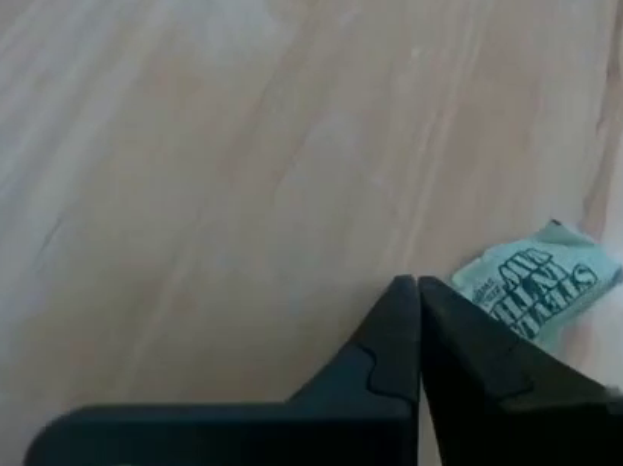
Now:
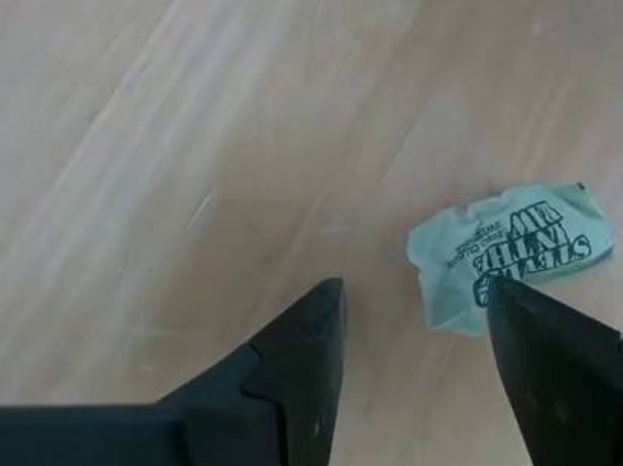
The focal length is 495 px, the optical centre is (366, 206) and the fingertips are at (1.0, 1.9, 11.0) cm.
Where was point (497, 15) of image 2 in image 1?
[375, 39]
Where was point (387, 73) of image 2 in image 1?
[267, 97]
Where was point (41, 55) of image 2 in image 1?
out of view
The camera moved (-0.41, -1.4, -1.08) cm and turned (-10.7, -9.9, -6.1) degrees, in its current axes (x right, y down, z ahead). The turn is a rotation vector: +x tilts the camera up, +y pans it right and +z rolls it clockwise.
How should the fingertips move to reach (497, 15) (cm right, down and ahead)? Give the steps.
Same point in image 1: (375, 39)
Lens distortion: small
Corrected for the turn = (375, 39) rotated by (10.7, 9.9, 6.1) degrees = (492, -71)
Parallax in y = -71 - 15 = -86 px
Pixels from centre = -71 - 206 = -277 px
Depth = (focal length * move down - pixels from centre * move ahead) / parallax = (495 * (-1.4) - (-277) * (-1.08)) / (-86) = (-693 - 299.16) / (-86) = -992.16 / (-86) = 11.5 cm
Right of the camera = (x - centre x) * depth / focal length = (497 - 366) * 11.5 / 495 = 3.0 cm
Down from the camera = (y - centre y) * depth / focal length = (15 - 206) * 11.5 / 495 = -4.4 cm
From the fingertips = (right, down, depth) - fingertips = (3.0, -4.4, 11.5) - (1.0, 1.9, 11.0) = (2.0, -6.3, 0.5) cm
Would the fingertips close on that exact spot? no
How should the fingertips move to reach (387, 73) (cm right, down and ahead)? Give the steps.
Same point in image 1: (267, 97)
Lens distortion: small
Corrected for the turn = (267, 97) rotated by (10.7, 9.9, 6.1) degrees = (368, -8)
Parallax in y = -8 - 73 = -81 px
Pixels from centre = -8 - 206 = -214 px
Depth = (focal length * move down - pixels from centre * move ahead) / parallax = (495 * (-1.4) - (-214) * (-1.08)) / (-81) = (-693 - 231.12) / (-81) = -924.12 / (-81) = 11.4 cm
Right of the camera = (x - centre x) * depth / focal length = (387 - 366) * 11.4 / 495 = 0.5 cm
Down from the camera = (y - centre y) * depth / focal length = (73 - 206) * 11.4 / 495 = -3.1 cm
From the fingertips = (right, down, depth) - fingertips = (0.5, -3.1, 11.4) - (1.0, 1.9, 11.0) = (-0.5, -5.0, 0.4) cm
Would the fingertips close on that exact spot? no
